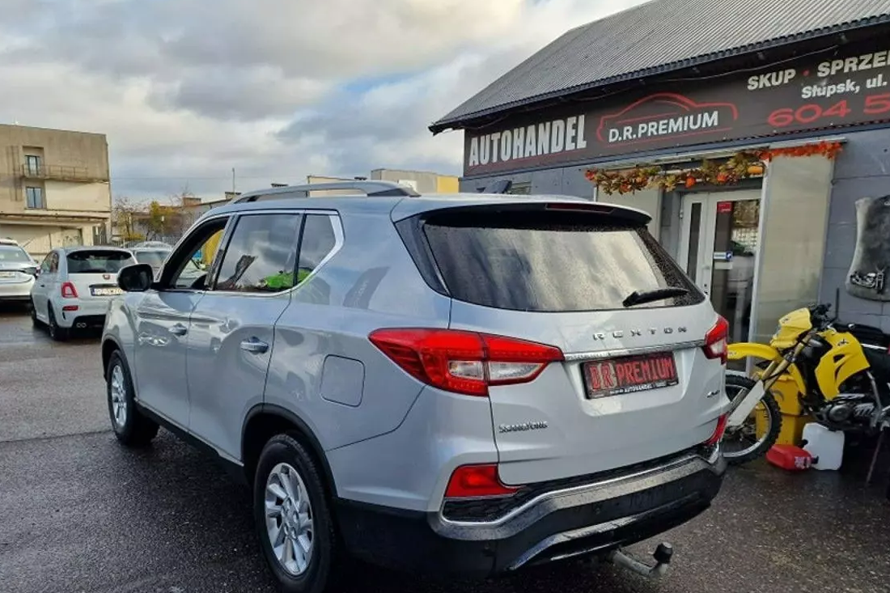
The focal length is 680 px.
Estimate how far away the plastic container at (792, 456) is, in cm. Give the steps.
Opposite edges: (767, 451), (813, 463)
Real size ≈ 35.5 cm
Size in pixels = √((813 − 767)² + (463 − 451)²) = 48 px
Depth = focal length × real size / size in pixels = 680 × 35.5 / 48 = 502.9 cm
